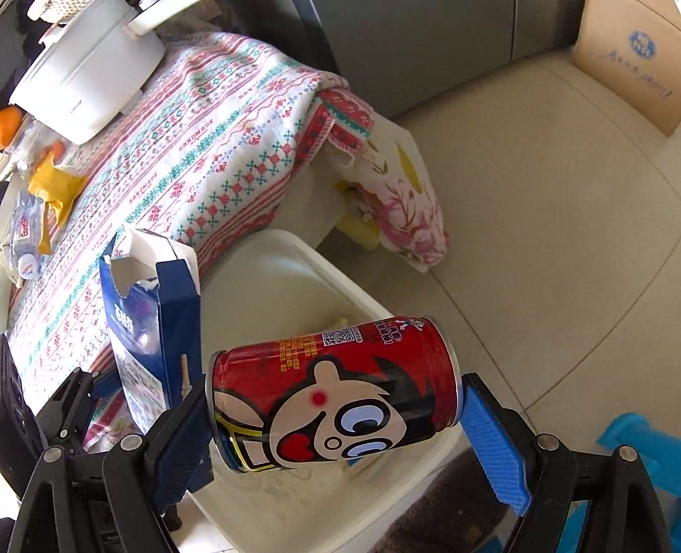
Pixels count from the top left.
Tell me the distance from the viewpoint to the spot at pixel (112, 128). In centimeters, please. 31.2 centimeters
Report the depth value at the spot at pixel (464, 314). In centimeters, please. 42.5 centimeters
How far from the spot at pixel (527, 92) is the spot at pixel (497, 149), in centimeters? 23.7 centimeters
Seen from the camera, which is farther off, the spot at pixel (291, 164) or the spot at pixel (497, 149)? The spot at pixel (497, 149)
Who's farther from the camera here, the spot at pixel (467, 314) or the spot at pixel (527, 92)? The spot at pixel (527, 92)
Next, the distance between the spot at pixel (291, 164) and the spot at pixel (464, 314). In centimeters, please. 33.8 centimeters
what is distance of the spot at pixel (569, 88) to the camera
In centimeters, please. 49.5 centimeters
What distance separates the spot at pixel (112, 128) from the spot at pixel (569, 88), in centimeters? 98.3 centimeters
